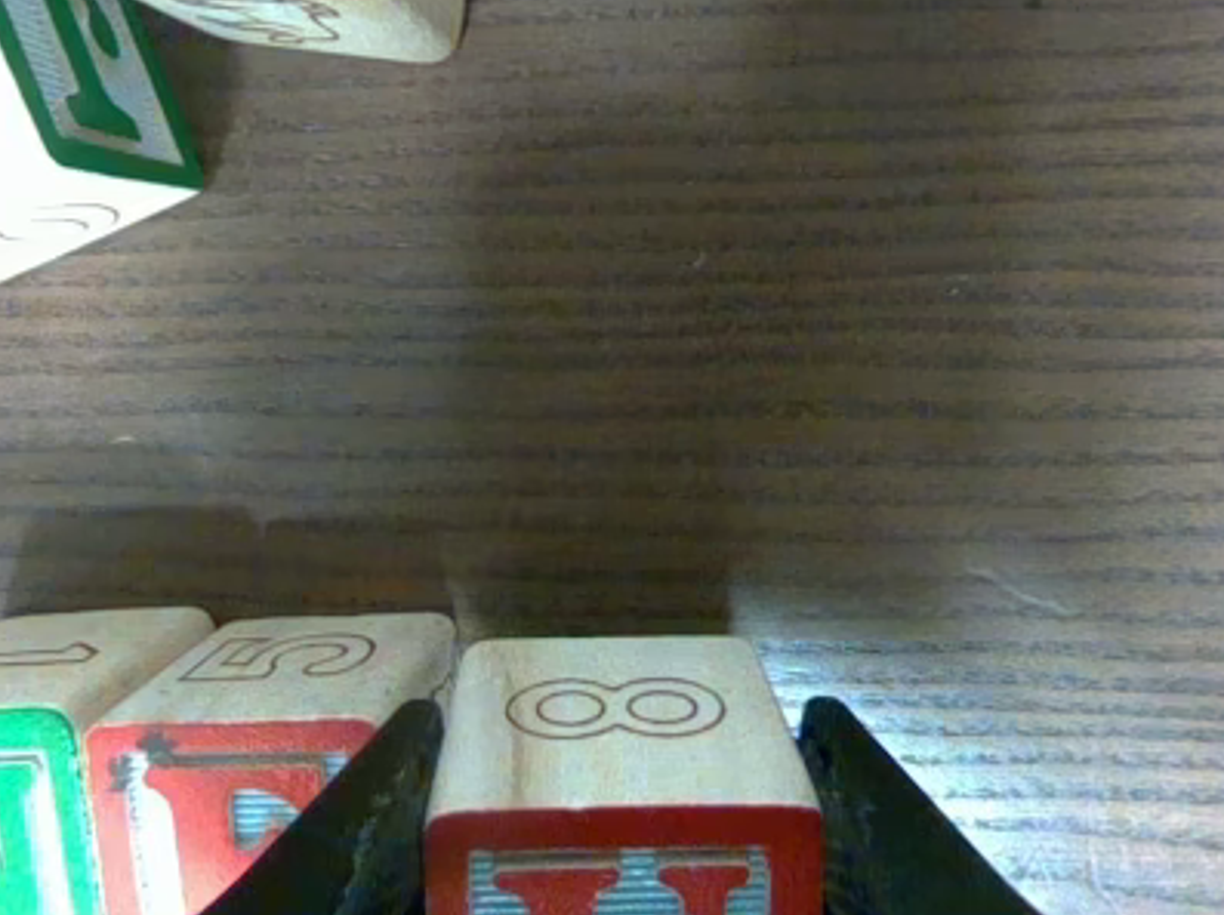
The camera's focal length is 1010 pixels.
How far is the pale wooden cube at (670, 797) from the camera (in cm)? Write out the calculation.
True span ~ 2.9 cm
Endpoints: (430, 797), (815, 797)
Span in the image = 815 - 430 = 385 px
Depth = focal length * true span / span in the image = 1010 * 2.9 / 385 = 7.6 cm
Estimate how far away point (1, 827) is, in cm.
9.7
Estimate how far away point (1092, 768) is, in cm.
11.8
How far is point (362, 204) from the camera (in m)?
0.117
